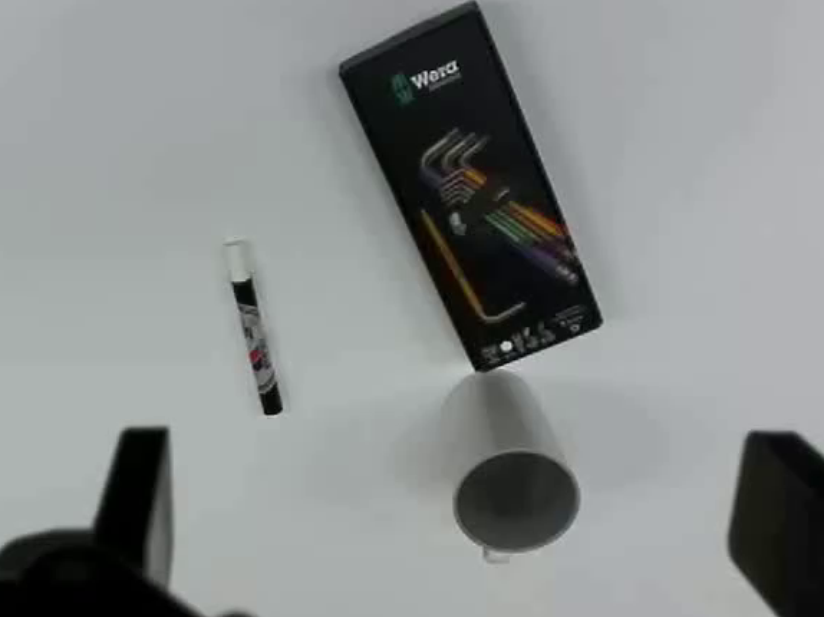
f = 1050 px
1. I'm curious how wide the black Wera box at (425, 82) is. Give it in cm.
Just about 9.7 centimeters.
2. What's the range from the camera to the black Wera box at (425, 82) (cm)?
It's about 68.4 centimeters away.
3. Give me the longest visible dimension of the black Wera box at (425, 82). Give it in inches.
I'd put the black Wera box at (425, 82) at 9.8 inches.
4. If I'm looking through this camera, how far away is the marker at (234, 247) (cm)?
I'd say 78.0 centimeters.
